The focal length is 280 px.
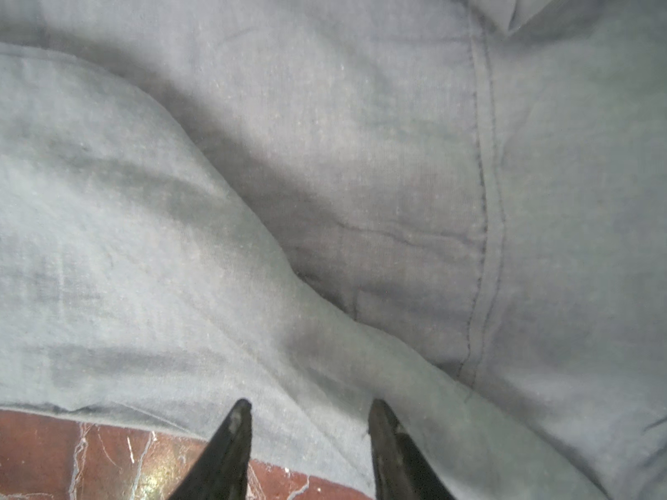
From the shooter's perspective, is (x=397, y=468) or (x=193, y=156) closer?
(x=397, y=468)

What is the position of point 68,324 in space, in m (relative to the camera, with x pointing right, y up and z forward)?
(-0.132, -0.034, 0.127)

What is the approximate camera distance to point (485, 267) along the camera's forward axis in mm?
125

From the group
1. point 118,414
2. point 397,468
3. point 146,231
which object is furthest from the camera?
point 118,414

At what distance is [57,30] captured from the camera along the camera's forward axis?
0.127 m

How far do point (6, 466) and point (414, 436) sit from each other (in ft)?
0.876

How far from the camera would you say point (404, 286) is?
0.129m

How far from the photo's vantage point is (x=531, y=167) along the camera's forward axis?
119 mm

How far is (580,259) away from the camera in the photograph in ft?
0.402

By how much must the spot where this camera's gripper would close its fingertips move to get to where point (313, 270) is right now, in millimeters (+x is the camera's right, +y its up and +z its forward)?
(0, 42, 37)

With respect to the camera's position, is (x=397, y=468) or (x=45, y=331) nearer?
(x=397, y=468)

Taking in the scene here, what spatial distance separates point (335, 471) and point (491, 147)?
14.9cm

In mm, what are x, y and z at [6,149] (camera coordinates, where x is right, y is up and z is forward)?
(-124, 36, 95)

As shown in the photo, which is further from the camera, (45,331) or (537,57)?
(45,331)

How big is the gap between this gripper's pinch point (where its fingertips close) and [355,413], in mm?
27

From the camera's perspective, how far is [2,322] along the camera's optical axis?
0.127 meters

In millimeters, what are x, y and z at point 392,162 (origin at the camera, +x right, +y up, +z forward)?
(24, 34, 120)

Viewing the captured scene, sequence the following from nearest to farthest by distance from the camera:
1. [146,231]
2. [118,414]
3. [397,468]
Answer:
[397,468] < [146,231] < [118,414]

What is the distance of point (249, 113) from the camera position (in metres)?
0.120

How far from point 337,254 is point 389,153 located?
46 mm

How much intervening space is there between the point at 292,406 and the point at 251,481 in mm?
63

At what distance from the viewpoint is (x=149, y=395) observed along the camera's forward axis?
0.136m

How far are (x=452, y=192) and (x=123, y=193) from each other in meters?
0.129

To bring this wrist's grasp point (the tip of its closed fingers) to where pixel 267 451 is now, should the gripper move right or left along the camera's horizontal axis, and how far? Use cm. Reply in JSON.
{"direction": "left", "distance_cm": 2.3}

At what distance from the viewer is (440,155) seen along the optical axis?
0.390ft

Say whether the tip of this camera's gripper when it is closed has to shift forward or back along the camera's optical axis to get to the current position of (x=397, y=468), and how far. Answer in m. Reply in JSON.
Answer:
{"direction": "back", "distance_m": 0.026}

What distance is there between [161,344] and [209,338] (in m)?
0.026
